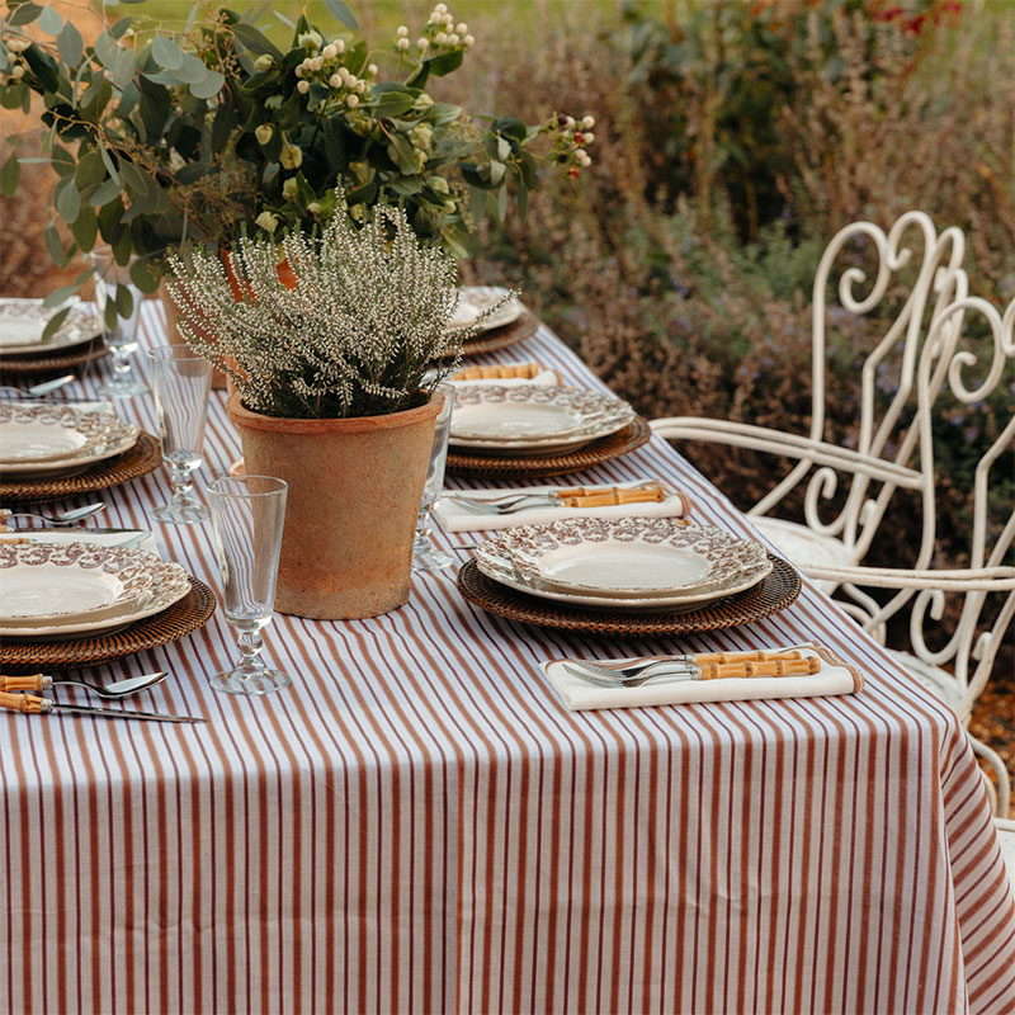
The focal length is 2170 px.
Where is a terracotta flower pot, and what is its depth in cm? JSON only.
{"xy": [343, 504], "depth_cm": 201.7}
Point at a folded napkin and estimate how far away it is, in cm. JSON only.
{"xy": [709, 688], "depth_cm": 186.6}
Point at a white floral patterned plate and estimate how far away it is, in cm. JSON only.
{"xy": [628, 558], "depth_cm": 213.1}
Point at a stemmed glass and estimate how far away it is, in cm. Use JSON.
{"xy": [249, 572], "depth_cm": 183.5}
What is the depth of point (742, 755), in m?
1.797
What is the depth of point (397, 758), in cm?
175.6
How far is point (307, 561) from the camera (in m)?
2.037
